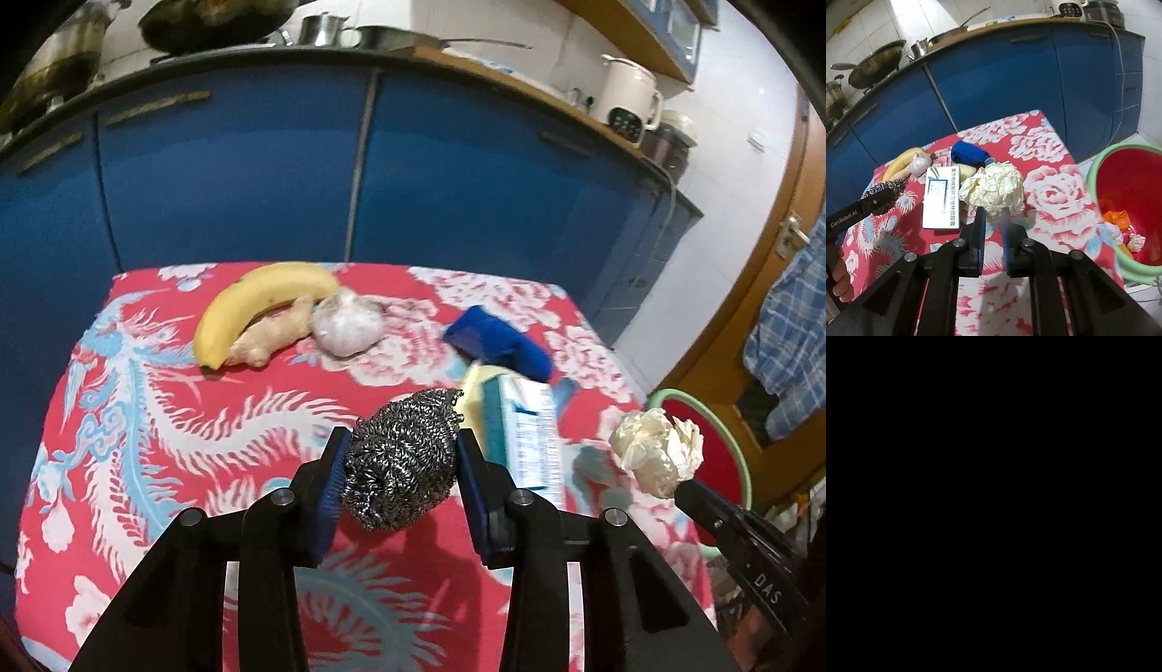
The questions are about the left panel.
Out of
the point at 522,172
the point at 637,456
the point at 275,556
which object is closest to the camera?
the point at 275,556

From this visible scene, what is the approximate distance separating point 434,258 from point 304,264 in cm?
34.0

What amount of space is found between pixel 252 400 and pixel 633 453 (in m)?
0.24

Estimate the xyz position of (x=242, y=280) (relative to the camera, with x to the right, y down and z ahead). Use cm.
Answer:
(-13.4, -6.0, 23.2)

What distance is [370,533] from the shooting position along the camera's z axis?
155mm

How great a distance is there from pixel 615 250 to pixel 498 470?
3.021ft

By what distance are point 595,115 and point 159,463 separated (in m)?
1.09

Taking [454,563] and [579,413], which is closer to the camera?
[454,563]

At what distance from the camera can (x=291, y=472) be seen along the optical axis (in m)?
0.17

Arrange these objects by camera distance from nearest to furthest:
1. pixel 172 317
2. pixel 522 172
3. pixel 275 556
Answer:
1. pixel 275 556
2. pixel 172 317
3. pixel 522 172

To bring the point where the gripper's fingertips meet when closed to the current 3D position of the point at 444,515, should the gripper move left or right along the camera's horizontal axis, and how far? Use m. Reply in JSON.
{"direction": "right", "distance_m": 0.022}

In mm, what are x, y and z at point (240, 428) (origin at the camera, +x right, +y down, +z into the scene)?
(-107, 48, 183)

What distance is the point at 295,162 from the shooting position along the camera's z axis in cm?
35.1

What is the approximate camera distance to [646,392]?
112.9cm

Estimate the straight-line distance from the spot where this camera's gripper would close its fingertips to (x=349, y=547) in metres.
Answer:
0.08

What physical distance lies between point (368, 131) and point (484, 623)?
51.4cm

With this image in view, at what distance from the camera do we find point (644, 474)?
14.0 cm

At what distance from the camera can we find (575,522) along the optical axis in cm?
6.4

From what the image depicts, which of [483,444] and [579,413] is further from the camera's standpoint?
[579,413]

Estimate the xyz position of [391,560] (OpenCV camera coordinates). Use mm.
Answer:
(-8, 112, 147)

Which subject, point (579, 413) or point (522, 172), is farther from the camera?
point (522, 172)

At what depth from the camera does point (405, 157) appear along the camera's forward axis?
1.318 ft

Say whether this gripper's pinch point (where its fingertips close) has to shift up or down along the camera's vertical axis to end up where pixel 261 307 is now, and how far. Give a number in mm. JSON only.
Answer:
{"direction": "up", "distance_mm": 72}

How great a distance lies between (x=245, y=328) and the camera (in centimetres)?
23.0

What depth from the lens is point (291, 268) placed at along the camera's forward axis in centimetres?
25.8

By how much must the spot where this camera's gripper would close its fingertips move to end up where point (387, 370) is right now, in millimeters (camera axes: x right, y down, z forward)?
(-13, -22, 110)

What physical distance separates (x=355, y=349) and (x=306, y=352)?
0.04m
